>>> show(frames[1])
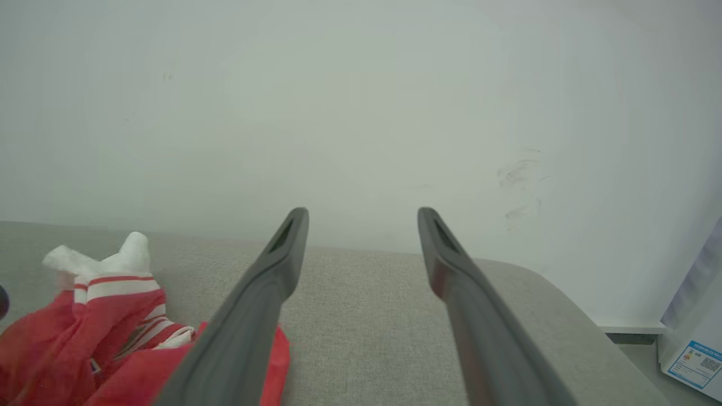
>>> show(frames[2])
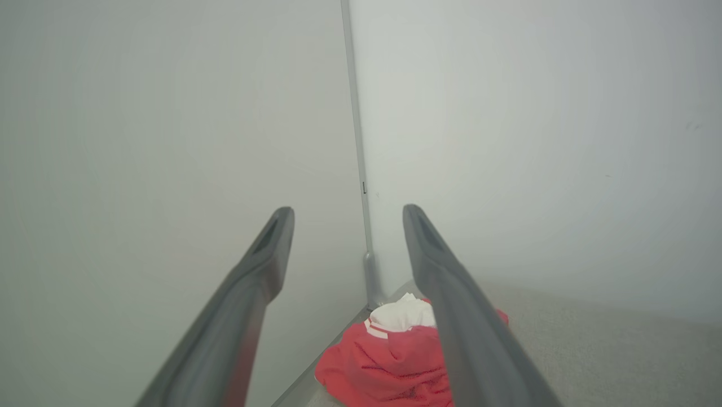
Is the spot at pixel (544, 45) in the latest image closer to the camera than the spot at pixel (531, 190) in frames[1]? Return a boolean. True
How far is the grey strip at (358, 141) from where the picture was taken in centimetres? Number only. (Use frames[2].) 80.2
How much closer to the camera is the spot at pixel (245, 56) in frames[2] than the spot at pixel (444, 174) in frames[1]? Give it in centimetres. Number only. 11.2
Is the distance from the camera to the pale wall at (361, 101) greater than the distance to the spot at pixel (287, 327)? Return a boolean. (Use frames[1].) True
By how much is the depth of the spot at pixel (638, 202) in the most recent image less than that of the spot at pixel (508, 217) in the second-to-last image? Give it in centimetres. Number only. 13.9
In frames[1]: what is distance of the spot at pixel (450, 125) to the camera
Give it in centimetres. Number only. 56.6
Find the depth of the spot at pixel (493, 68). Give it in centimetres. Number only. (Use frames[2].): 57.8
